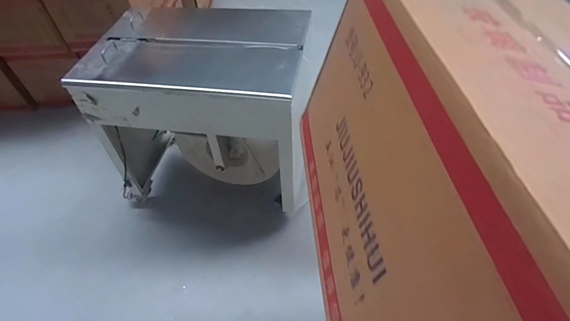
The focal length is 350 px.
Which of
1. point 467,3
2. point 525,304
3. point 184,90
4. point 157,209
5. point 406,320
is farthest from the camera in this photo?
point 157,209

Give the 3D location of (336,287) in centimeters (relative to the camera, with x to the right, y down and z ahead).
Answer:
(7.8, 19.7, 53.6)

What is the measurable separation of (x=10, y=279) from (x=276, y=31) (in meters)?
1.644

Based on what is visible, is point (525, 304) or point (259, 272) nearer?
point (525, 304)

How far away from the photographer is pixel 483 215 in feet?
0.927

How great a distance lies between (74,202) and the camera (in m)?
1.813

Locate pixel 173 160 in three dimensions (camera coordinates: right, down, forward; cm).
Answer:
(-58.9, 0.0, 180.0)

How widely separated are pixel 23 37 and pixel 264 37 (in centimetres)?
159.1

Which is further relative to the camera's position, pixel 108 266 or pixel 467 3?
pixel 108 266

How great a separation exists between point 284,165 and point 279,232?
1.491ft

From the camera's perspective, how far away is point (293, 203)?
1.445m

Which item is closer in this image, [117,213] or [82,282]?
[82,282]

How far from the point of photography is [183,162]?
173.5 centimetres

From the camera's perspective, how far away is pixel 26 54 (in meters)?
2.041

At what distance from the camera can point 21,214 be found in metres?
1.748

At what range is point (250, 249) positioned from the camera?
1.625 meters

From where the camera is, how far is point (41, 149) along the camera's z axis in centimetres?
206.2

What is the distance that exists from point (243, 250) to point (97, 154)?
3.453 feet

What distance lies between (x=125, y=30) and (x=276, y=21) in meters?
0.599

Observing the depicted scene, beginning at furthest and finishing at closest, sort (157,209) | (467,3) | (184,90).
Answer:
(157,209)
(184,90)
(467,3)

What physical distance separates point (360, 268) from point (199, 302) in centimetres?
121.2

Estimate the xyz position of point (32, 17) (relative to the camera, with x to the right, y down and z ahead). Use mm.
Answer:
(-1405, -796, 1870)

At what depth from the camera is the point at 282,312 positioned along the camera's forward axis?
4.525ft
